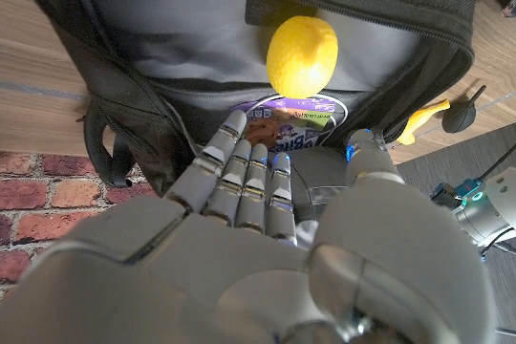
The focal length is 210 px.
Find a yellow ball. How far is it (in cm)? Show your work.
Pixel: (303, 47)
Opposite edges: (269, 51), (334, 64)
Span in the image = √((334 − 269)² + (64 − 51)²) = 66 px
True span ≈ 5.4 cm
Distance from the camera = focal length × true span / span in the image = 210 × 5.4 / 66 = 17.2 cm
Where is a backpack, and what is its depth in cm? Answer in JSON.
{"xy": [167, 53], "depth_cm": 19.2}
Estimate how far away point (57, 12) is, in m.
0.120
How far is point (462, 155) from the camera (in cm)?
141.0
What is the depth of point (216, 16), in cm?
16.9
